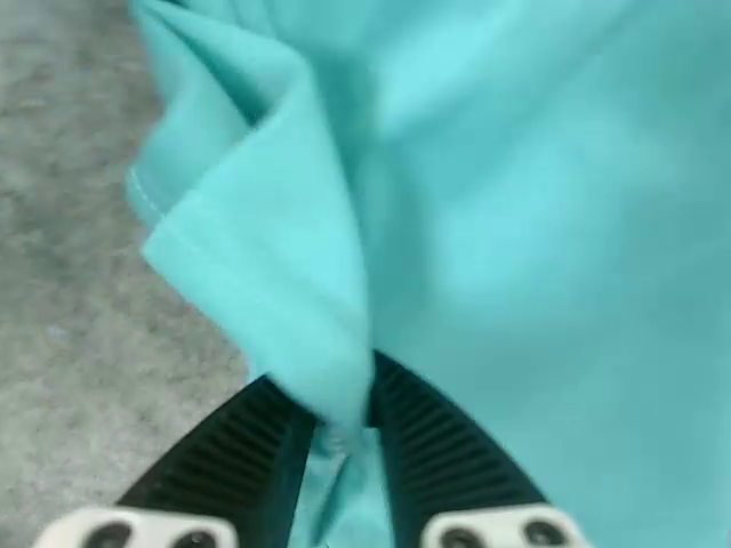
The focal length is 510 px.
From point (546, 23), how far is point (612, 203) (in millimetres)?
46

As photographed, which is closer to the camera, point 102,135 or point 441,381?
point 102,135

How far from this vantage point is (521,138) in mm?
119

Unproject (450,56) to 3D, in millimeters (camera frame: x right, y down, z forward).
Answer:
(15, -46, 108)

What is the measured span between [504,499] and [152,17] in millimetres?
118

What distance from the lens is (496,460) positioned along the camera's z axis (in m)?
0.091

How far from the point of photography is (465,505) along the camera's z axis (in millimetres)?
82

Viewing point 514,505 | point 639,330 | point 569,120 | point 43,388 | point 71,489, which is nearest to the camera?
point 514,505

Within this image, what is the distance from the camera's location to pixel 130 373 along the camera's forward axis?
164mm

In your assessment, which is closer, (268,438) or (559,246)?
(268,438)

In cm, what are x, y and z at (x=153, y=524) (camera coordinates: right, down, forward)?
(-3.1, 3.4, 7.1)

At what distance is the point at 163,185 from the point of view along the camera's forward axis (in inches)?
4.99

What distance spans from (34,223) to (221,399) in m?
0.074

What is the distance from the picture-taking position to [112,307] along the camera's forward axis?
0.499 ft

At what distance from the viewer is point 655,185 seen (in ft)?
0.404

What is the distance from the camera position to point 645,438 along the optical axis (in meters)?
0.157

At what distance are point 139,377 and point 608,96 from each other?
154 mm

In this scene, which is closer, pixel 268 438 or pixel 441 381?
pixel 268 438

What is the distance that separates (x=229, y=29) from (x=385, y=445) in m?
0.091

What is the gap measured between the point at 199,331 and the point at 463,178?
0.089 meters

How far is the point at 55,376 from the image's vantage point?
0.166m

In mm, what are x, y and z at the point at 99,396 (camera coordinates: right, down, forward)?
(-91, 40, 169)

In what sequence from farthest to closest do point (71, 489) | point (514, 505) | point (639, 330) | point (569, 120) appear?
point (71, 489) > point (639, 330) > point (569, 120) > point (514, 505)
